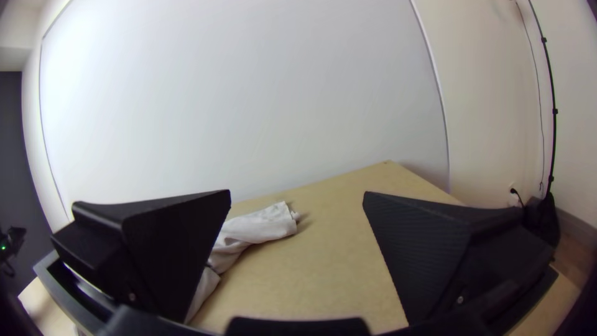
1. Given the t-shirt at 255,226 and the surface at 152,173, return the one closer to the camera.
t-shirt at 255,226
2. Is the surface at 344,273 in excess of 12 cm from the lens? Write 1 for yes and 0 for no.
1
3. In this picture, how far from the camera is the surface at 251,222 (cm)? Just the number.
40.6
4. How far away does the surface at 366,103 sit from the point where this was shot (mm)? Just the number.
584
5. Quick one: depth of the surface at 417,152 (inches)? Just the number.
24.3
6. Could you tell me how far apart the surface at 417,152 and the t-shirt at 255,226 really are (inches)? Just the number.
21.3
